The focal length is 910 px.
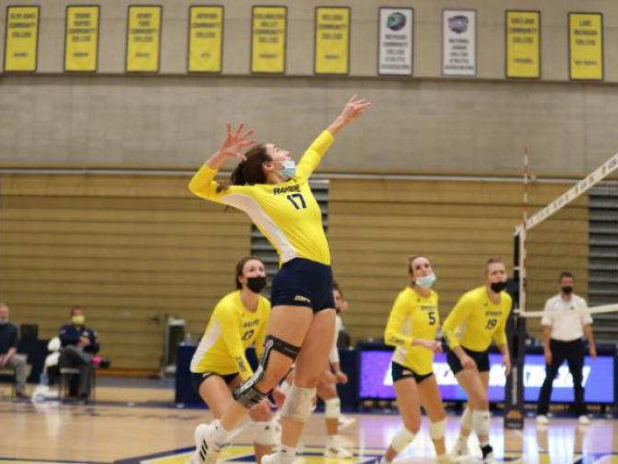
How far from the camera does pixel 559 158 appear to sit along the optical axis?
67.5 feet

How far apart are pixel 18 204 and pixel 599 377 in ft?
44.6

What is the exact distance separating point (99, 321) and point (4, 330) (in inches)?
164

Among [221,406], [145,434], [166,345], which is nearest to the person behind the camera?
[221,406]

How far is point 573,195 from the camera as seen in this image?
1138 cm

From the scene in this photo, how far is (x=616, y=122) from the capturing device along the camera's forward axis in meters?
20.6

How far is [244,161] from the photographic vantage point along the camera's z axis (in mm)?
5898

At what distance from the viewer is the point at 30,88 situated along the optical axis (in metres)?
21.4

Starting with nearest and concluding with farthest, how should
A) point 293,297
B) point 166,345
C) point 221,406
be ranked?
point 293,297 < point 221,406 < point 166,345

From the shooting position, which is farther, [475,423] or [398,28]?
[398,28]

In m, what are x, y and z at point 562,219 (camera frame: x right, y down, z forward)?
(5.74, -0.28, 20.50)

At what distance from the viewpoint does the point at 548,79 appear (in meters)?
20.6

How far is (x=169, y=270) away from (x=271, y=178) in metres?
15.5

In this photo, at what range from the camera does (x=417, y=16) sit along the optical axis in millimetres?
20720

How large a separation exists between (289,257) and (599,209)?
16.1 meters

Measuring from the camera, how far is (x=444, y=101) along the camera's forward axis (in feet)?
68.1

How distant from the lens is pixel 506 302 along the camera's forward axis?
9439 mm

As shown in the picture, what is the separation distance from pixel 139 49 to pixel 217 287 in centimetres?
582

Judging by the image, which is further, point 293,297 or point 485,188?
point 485,188

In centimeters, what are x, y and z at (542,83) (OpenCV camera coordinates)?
(534, -338, 2074)

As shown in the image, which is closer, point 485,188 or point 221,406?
point 221,406

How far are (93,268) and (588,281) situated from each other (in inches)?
439

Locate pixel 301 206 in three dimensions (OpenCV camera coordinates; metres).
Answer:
(-0.05, -0.16, 5.62)
